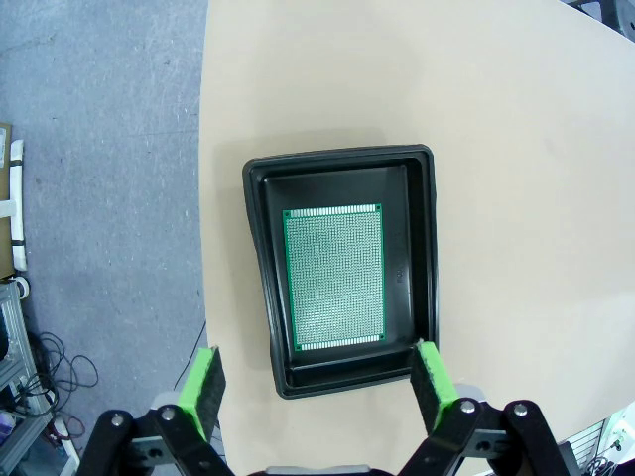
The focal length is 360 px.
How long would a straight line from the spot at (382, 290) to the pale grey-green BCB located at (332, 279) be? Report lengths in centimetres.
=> 4.4 cm
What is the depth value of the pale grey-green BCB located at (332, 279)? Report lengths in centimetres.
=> 28.7 cm
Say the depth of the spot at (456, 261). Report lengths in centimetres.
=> 30.5 cm
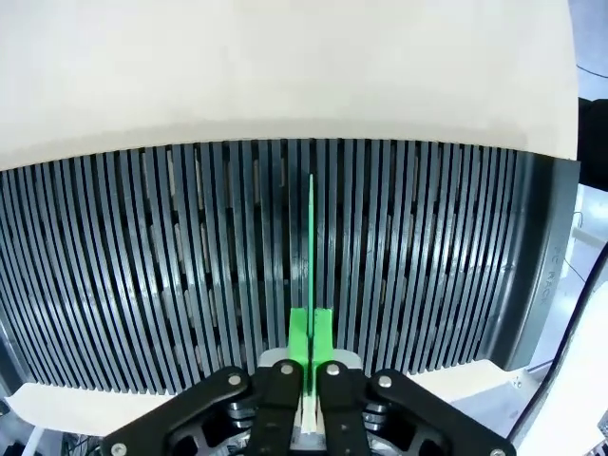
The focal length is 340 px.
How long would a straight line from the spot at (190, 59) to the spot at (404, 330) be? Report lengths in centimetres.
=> 22.9 cm
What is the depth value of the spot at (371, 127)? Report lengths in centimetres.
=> 20.5 cm
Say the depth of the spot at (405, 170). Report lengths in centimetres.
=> 19.6 cm
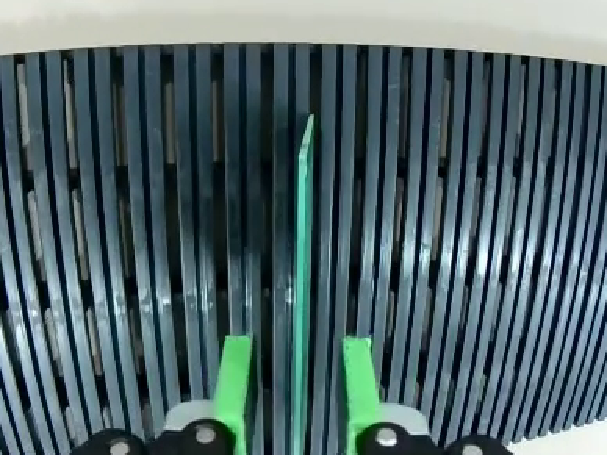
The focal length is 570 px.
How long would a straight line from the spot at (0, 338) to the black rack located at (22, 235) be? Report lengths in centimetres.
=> 4.2 cm
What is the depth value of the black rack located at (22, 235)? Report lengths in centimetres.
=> 17.0 cm
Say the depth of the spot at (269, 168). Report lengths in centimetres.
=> 18.4 cm
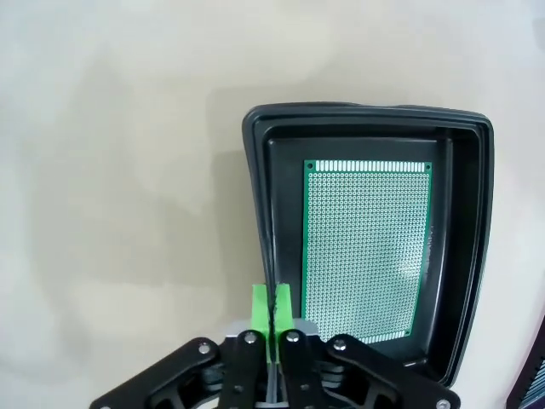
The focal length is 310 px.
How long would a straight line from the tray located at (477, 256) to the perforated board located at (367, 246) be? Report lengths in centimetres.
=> 7.1 cm
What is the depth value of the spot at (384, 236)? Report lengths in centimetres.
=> 17.2 cm
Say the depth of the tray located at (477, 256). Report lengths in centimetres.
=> 15.5 cm
